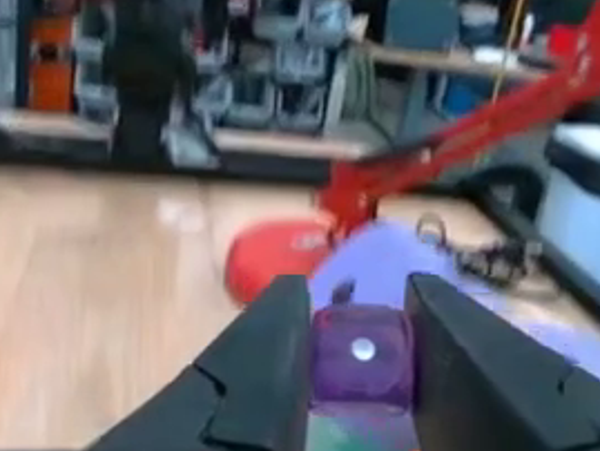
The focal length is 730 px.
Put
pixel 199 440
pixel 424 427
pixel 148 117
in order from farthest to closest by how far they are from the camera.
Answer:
1. pixel 148 117
2. pixel 424 427
3. pixel 199 440

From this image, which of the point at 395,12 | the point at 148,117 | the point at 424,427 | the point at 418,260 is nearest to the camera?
the point at 424,427

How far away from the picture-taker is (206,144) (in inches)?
29.29

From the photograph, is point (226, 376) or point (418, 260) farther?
point (418, 260)

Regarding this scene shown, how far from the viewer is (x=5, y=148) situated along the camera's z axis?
0.682 metres

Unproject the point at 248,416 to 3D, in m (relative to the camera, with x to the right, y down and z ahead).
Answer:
(-0.005, 0.017, 0.065)

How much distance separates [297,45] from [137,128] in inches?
60.60

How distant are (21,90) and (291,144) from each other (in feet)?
5.933

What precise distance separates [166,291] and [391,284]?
25.3 cm

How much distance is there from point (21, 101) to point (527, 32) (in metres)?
1.764

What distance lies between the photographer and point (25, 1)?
2254 millimetres

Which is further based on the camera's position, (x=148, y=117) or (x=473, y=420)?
(x=148, y=117)

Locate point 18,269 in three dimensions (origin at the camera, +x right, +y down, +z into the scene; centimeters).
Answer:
(-20.1, 3.1, 51.3)

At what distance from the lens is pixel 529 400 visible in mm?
68

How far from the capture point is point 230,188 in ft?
2.378

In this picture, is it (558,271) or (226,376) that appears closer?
(226,376)

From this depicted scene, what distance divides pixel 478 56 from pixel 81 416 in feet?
6.842

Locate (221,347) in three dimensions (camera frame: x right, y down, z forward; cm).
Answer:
(-0.9, 1.3, 8.0)

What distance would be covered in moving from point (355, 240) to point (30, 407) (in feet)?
0.642

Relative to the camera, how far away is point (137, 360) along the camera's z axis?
439mm

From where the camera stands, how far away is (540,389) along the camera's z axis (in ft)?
0.229

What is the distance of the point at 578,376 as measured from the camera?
0.239ft

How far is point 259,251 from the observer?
543 millimetres
